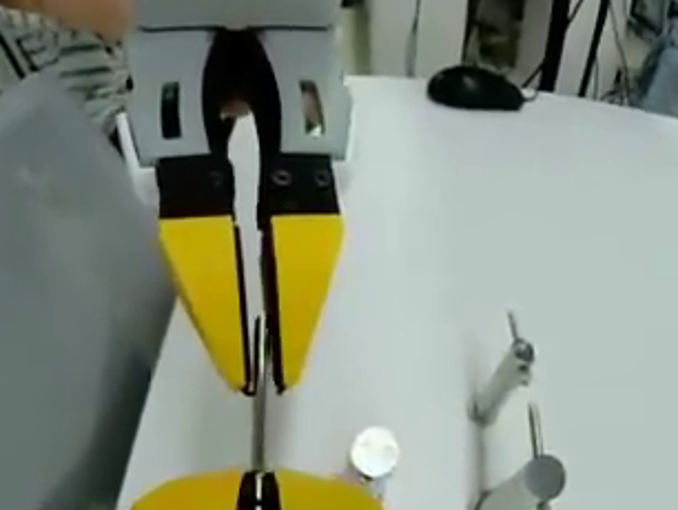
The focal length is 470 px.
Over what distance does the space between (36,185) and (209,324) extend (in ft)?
0.57

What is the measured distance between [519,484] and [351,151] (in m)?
0.31

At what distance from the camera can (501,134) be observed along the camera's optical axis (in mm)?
444

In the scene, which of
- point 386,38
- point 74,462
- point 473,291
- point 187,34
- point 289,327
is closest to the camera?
point 289,327

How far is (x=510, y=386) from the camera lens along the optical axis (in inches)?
8.16

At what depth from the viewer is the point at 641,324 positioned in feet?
0.94

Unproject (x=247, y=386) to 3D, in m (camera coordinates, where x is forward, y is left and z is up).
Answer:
(0.119, 0.024, -0.035)

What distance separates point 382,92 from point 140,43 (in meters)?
0.38

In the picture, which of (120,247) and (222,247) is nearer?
(222,247)

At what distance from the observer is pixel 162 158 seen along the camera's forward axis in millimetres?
128

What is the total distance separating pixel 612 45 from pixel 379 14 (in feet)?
3.76

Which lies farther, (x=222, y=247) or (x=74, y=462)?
(x=74, y=462)

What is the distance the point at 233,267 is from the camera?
0.12 metres

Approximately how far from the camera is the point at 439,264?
1.043ft

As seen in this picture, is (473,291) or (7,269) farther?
(473,291)

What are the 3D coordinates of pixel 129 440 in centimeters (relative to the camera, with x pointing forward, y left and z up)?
(25.7, 12.7, -11.7)

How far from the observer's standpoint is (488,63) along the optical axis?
2350 mm

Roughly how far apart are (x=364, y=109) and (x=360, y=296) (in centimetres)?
24.0

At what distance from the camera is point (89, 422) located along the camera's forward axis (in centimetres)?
23.4

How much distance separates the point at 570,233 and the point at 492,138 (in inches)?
5.32

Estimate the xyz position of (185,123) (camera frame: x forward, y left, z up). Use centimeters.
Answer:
(13.5, 4.6, 4.1)

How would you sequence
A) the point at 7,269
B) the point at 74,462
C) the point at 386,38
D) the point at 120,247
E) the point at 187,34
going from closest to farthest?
the point at 187,34 → the point at 7,269 → the point at 74,462 → the point at 120,247 → the point at 386,38

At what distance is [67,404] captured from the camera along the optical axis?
22.2 cm
